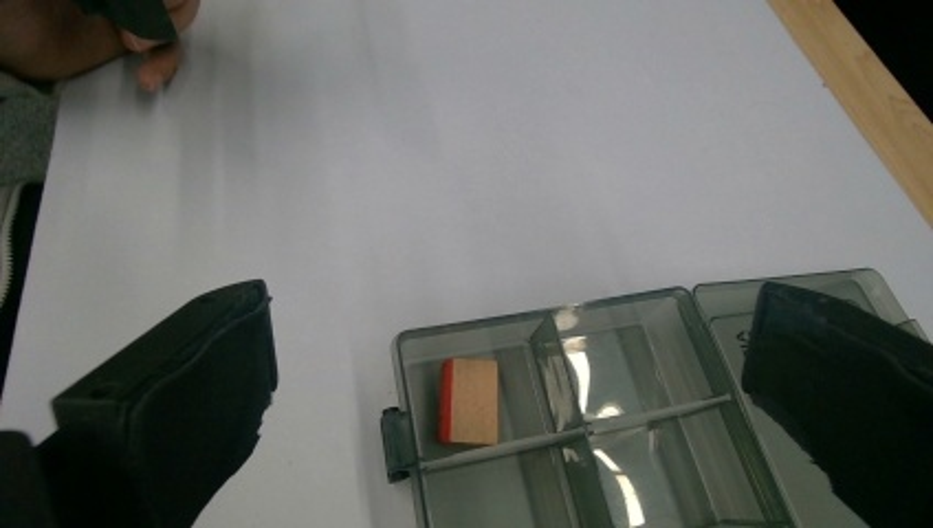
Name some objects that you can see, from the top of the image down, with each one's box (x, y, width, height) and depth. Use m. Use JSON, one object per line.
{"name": "clear plastic compartment box", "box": [383, 271, 537, 257], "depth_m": 0.226}
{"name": "red wooden block", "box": [438, 359, 62, 85], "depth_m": 0.201}

